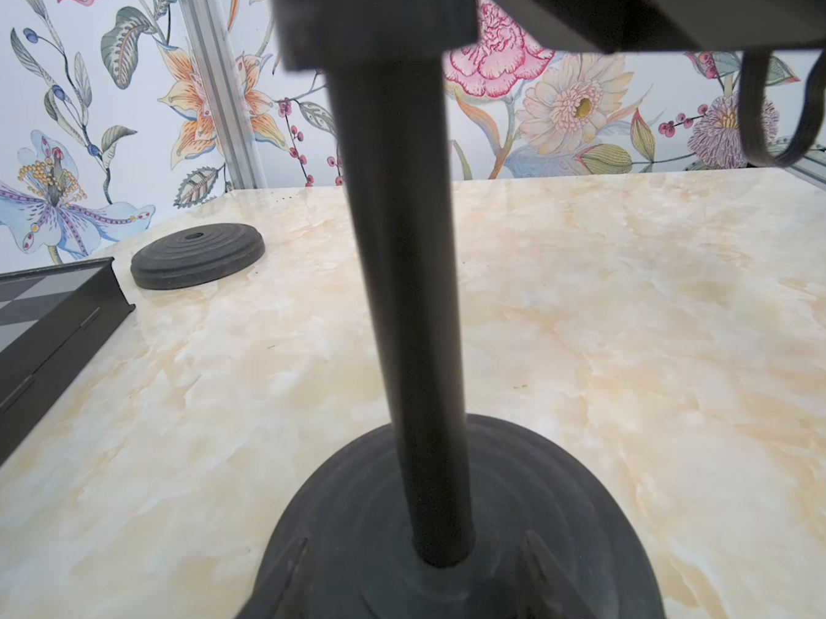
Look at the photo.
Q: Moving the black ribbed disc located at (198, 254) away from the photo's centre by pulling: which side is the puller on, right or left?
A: left
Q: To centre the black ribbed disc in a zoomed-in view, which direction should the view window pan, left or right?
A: left
